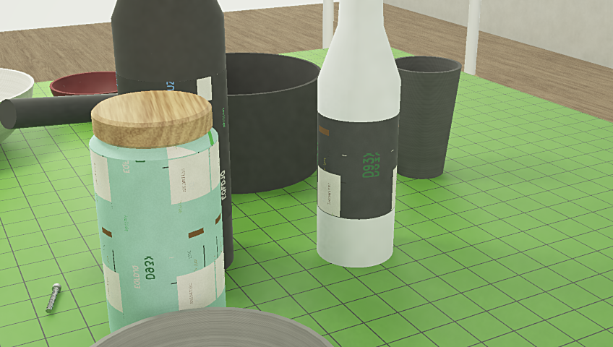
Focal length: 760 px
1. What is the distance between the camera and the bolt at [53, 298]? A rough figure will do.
approximately 52 cm
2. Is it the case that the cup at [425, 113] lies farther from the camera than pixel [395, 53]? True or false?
false
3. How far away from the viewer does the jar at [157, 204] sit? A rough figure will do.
approximately 42 cm
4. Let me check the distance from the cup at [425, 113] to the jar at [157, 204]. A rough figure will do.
approximately 35 cm
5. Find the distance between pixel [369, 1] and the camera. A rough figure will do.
approximately 52 cm
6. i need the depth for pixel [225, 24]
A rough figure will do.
approximately 499 cm
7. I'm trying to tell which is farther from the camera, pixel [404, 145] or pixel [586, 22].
pixel [586, 22]
